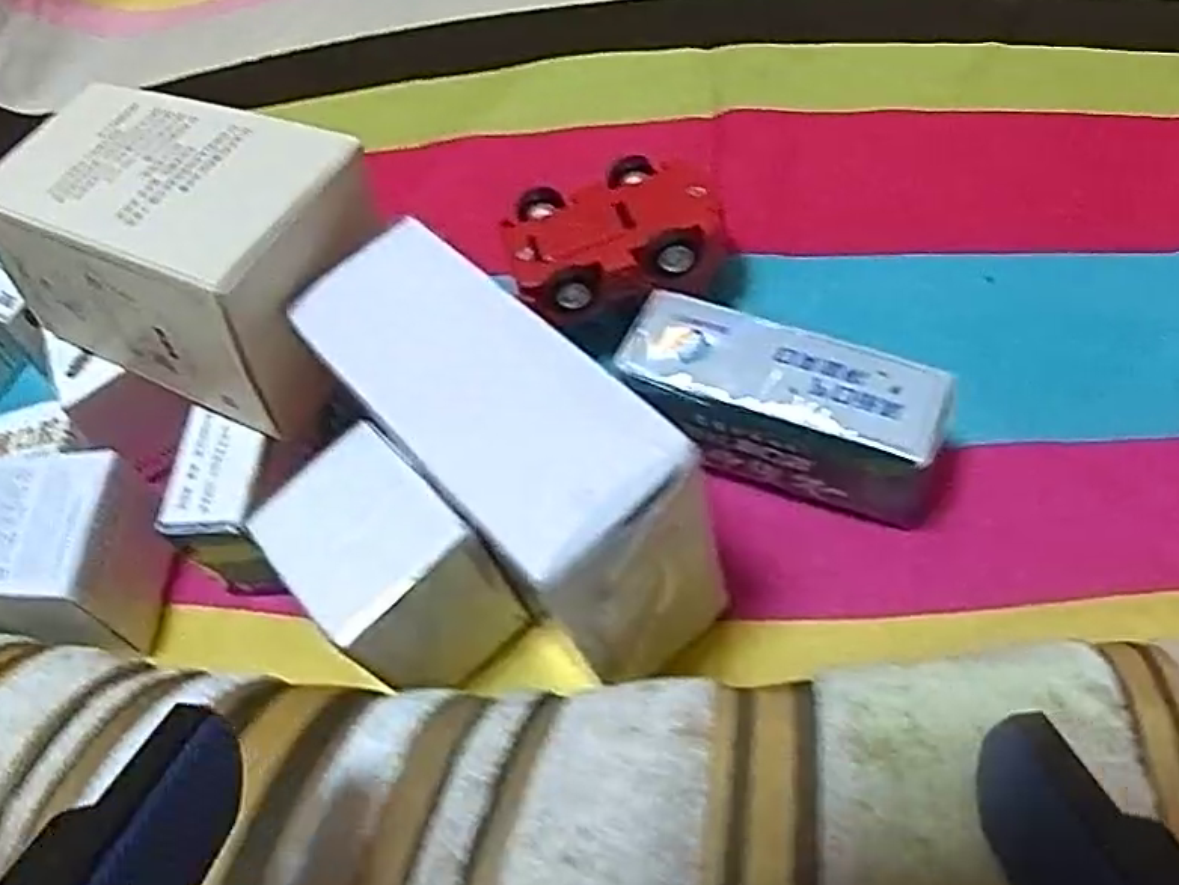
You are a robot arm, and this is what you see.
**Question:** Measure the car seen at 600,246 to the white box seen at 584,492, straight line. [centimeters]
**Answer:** The actual distance between the car seen at 600,246 and the white box seen at 584,492 is close to 9.5 cm.

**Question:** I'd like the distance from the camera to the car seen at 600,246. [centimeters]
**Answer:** The car seen at 600,246 sits 22.1 cm from the camera.

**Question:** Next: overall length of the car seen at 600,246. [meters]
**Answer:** The real-world length of the car seen at 600,246 comes to approximately 0.053 m.

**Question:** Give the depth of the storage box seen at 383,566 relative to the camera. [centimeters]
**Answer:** The storage box seen at 383,566 lies at roughly 16.5 cm from the camera.

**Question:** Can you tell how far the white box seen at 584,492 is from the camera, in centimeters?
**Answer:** The depth of the white box seen at 584,492 is 14.3 cm.

